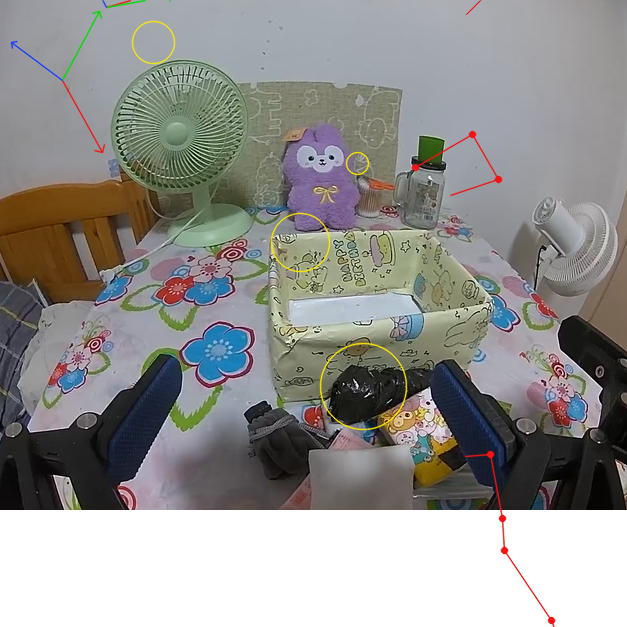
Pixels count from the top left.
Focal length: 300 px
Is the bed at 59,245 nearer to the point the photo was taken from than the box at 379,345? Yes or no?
no

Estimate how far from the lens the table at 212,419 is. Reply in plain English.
Measured from the camera, the table at 212,419 is 0.237 meters away.

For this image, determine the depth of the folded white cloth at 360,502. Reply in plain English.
Relative to the camera, the folded white cloth at 360,502 sits at a depth of 0.146 meters.

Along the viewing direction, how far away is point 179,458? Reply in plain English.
Point 179,458 sits 0.197 meters from the camera.

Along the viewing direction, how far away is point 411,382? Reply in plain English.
From the viewpoint of this photo, point 411,382 is 0.228 meters away.

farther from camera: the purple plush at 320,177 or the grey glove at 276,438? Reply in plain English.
Comparing how far the purple plush at 320,177 and the grey glove at 276,438 are from the camera, the farther is the purple plush.

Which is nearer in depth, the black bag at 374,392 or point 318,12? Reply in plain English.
In the comparison between the black bag at 374,392 and point 318,12, the closer to the camera is the black bag at 374,392.

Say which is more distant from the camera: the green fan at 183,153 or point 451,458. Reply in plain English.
Of the green fan at 183,153 and point 451,458, the more remote from the camera is the green fan at 183,153.

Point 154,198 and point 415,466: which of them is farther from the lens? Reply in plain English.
Between point 154,198 and point 415,466, the more distant from the lens is point 154,198.

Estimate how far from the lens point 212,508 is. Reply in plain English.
The estimated depth of point 212,508 from the camera is 0.162 meters.

